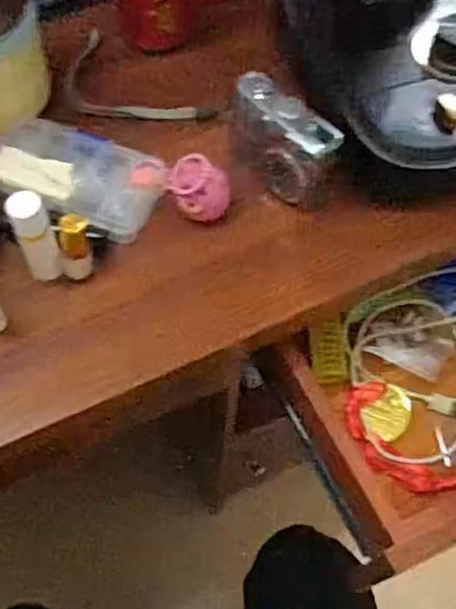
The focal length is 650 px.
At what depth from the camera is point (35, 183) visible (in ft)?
1.551

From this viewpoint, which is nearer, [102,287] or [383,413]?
[102,287]

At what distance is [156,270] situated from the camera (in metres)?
0.475

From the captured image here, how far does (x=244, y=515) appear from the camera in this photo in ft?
3.543

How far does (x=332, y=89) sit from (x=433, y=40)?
86mm

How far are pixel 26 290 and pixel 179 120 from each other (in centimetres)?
18.5

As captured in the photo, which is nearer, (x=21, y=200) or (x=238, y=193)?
(x=21, y=200)

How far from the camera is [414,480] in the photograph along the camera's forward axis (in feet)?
1.701

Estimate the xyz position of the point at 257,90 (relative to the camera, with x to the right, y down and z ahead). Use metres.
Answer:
(0.019, -0.144, 0.464)

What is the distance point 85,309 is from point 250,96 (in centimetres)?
18.6

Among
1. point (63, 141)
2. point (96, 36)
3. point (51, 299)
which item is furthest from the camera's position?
point (96, 36)

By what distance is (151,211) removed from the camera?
1.578 ft

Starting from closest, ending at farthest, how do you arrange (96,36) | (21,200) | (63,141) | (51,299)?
(21,200) < (51,299) < (63,141) < (96,36)

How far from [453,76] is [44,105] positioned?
12.02 inches

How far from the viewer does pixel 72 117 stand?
0.522 m

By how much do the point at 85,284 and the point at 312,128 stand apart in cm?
18.6

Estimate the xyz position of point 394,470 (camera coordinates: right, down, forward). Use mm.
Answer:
(133, 133, 523)

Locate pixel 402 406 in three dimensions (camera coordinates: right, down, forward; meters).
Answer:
(0.143, 0.085, 0.546)

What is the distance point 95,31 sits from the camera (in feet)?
1.862

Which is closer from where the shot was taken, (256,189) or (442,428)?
(256,189)

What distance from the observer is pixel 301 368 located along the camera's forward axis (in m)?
0.491

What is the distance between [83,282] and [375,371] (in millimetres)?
262

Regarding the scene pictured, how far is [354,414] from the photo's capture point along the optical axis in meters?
0.539
